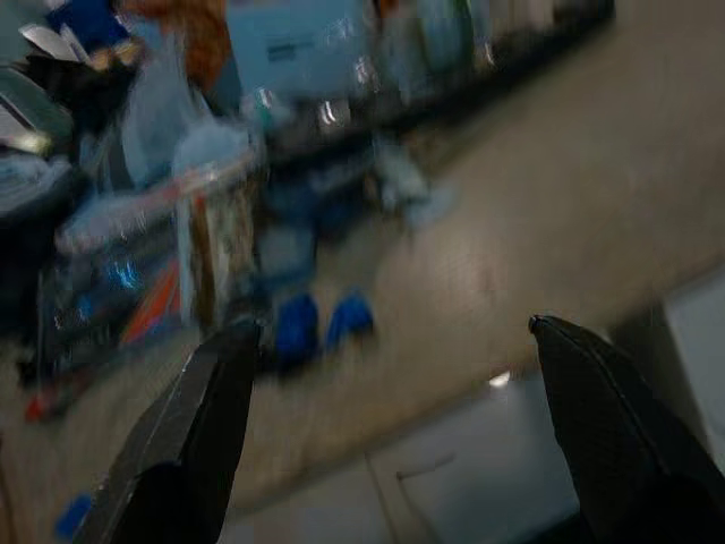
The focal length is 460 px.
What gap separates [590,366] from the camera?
0.272 feet

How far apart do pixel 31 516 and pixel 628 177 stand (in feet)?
1.001

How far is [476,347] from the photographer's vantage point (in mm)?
183

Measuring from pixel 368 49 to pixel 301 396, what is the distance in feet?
0.816

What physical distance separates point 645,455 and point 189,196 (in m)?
0.243

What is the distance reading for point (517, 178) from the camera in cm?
24.3

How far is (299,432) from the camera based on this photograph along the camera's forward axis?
7.26 inches

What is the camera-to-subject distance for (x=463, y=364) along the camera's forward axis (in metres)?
0.180

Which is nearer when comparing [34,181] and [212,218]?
[212,218]

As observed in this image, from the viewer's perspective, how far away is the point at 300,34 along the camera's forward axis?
0.370 m

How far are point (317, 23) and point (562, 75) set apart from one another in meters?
0.191

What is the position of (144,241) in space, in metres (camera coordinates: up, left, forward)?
(0.013, 0.135, 0.284)

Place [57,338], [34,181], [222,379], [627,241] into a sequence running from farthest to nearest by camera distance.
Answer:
[34,181] → [57,338] → [627,241] → [222,379]

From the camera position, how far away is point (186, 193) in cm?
26.0

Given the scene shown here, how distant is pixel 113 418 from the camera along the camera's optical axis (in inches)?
8.51

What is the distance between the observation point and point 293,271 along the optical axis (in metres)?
0.242

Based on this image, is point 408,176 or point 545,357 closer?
point 545,357

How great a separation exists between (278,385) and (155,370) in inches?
2.85

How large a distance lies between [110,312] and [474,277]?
0.206 meters

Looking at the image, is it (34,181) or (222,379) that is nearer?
(222,379)

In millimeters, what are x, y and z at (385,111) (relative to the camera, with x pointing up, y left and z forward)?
(91, -14, 276)

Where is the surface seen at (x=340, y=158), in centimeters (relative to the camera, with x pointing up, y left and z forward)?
(6.3, 1.3, 27.7)

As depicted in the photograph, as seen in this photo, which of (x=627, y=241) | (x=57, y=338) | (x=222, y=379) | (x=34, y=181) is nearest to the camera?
(x=222, y=379)
